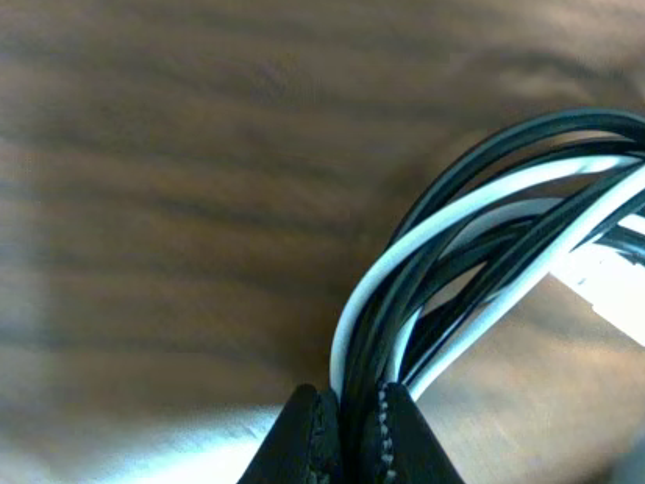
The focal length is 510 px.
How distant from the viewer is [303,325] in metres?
0.101

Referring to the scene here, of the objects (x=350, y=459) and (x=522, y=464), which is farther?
(x=522, y=464)

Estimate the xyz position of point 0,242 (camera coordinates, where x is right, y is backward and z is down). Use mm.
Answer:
(-54, -88, 0)

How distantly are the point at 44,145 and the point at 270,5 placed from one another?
0.149 feet

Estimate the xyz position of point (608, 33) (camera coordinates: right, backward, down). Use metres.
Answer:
(0.061, -0.103, -0.045)

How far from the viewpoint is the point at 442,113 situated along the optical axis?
99mm

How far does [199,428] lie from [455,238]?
61mm

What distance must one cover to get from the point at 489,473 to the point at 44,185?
0.110 meters

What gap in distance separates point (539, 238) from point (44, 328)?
8.9cm

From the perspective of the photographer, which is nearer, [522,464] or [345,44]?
[345,44]

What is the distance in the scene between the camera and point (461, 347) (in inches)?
3.78

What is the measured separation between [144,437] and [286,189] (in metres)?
0.054

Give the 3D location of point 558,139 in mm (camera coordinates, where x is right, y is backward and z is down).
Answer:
(50, -105, -22)

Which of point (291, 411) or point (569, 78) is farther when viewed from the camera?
point (569, 78)

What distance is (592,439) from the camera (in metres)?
0.120

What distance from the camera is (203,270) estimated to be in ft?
0.313

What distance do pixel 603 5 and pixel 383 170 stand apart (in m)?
0.060

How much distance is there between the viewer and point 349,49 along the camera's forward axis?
3.70 inches

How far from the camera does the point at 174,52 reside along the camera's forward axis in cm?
8.8

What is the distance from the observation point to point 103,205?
9.0cm

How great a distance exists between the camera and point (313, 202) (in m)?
0.097
